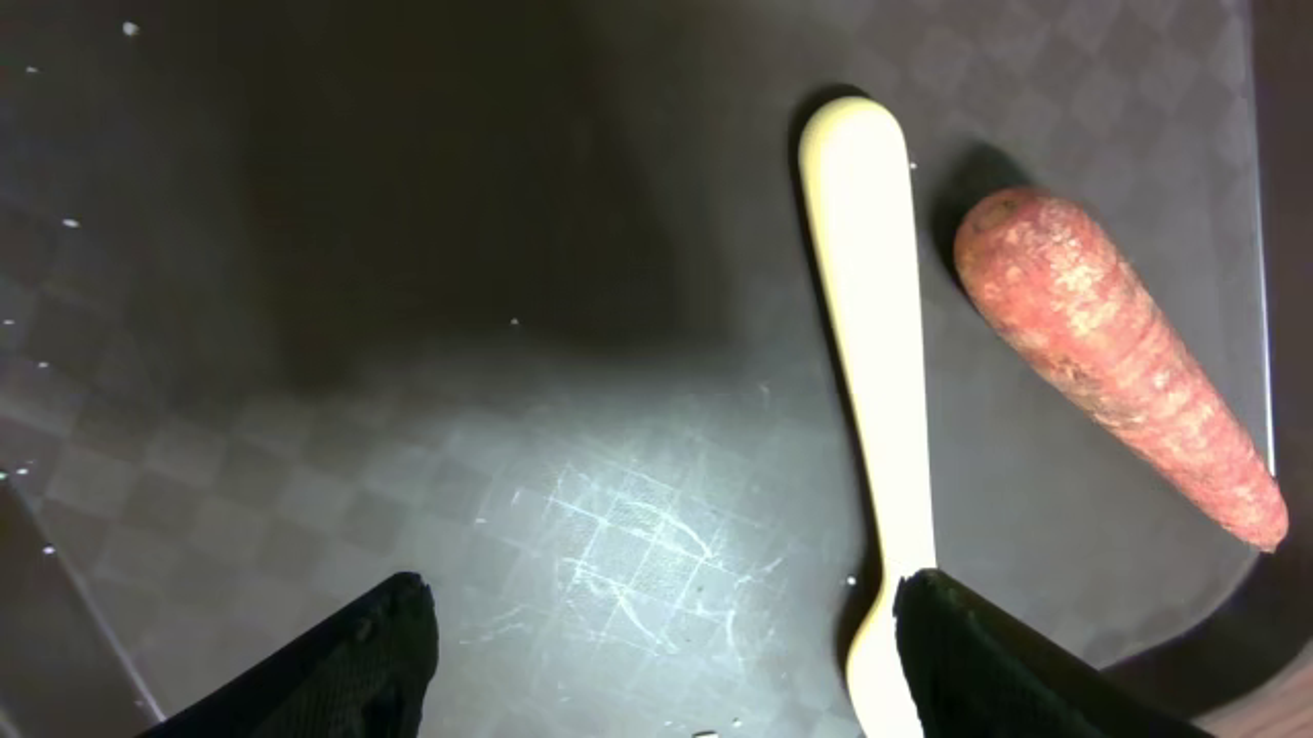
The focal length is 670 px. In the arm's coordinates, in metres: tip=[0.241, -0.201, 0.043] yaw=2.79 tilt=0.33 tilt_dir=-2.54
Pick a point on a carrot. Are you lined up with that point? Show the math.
Carrot: at (1051, 283)
Going straight down, the gripper lands at: (611, 481)
Offset right in the image ≈ 0.080 m
Offset up in the image ≈ 0.044 m
Image right, in the arm's axes = (cos(yaw), sin(yaw)) = (cos(2.79), sin(2.79)) = (-0.939, 0.344)
Image up, in the arm's axes = (-sin(yaw), cos(yaw)) = (-0.344, -0.939)
Move = offset right × image right + offset up × image up = 0.080 × (-0.939, 0.344) + 0.044 × (-0.344, -0.939) = (-0.090, -0.014) m
Goal = tip + move = (0.241, -0.201) + (-0.090, -0.014) = (0.151, -0.215) m
Length of the move = √((-0.090)² + (-0.014)²) = 0.091 m
Lined up (within 0.02 m)? 0.091 ≥ 0.02, so no
